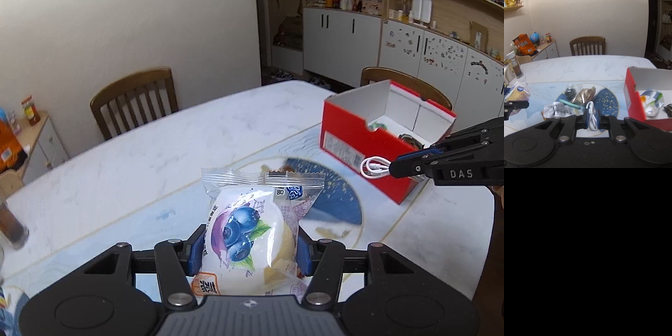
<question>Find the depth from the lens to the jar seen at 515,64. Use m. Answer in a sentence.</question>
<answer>Looking through the camera, the jar seen at 515,64 is about 0.526 meters away.</answer>
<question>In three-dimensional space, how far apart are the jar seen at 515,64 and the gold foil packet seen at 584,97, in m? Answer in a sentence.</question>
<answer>The distance separating the jar seen at 515,64 and the gold foil packet seen at 584,97 is roughly 0.571 meters.</answer>
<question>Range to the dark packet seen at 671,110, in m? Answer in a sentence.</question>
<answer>The distance from the camera to the dark packet seen at 671,110 comes out to 0.231 meters.</answer>
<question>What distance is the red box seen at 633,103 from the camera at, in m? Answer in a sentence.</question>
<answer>The range from the camera to the red box seen at 633,103 is 0.242 meters.</answer>
